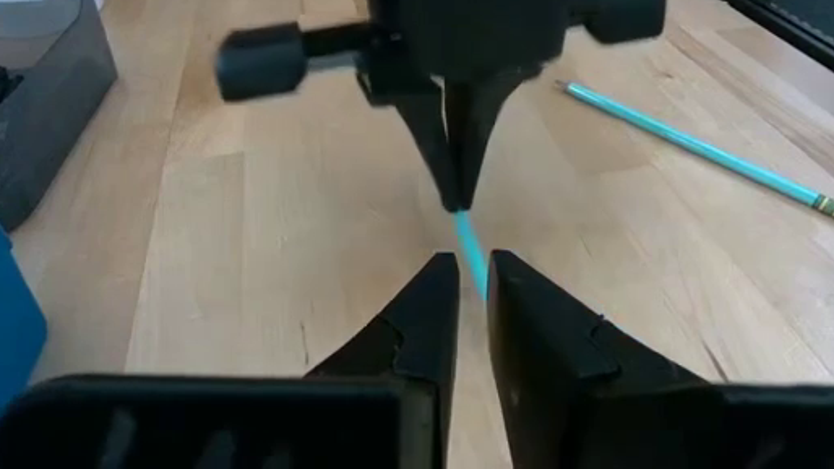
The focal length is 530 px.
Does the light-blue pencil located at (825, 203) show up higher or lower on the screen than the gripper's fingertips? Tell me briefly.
In the picture, the light-blue pencil located at (825, 203) appears higher than the gripper's fingertips.
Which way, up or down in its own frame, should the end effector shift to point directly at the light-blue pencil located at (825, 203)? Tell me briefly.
It's down in the gripper's frame.
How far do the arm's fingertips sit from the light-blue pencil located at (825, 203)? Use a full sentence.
The Euclidean distance from the gripper fingertips to the light-blue pencil located at (825, 203) is 10.3 in.
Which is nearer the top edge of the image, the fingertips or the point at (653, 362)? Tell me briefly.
The fingertips are closer to the top edge than the point at (653, 362).
